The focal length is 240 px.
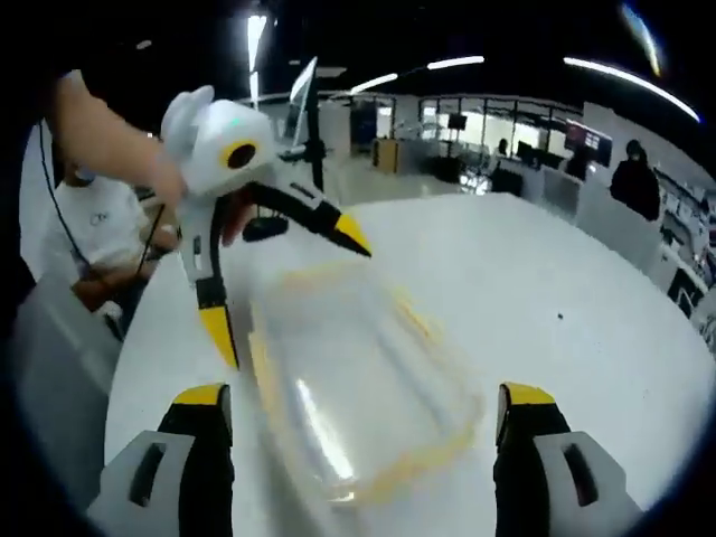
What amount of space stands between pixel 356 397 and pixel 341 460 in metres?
0.059

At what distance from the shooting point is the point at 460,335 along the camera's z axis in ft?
0.793

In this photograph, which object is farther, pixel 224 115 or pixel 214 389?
pixel 224 115

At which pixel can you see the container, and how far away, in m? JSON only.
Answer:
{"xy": [358, 375], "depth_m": 0.206}

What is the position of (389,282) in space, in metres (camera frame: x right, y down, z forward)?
(0.038, 0.010, 0.323)

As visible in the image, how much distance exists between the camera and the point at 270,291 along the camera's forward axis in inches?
12.14

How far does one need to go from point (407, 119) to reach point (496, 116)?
197.1 cm

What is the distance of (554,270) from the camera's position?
1.138 ft

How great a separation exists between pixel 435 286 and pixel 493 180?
397.1cm

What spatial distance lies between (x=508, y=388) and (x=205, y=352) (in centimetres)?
28.0

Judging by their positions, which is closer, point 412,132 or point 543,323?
point 543,323

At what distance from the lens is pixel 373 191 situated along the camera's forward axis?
3330 mm

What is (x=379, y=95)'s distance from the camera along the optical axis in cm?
406.4

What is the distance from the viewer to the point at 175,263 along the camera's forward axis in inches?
14.92

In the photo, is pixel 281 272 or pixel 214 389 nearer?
pixel 214 389

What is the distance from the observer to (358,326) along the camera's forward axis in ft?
0.849

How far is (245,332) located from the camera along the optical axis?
0.245 metres

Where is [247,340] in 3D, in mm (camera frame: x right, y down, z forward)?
(-127, 73, 235)

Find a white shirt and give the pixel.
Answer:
(84,224)
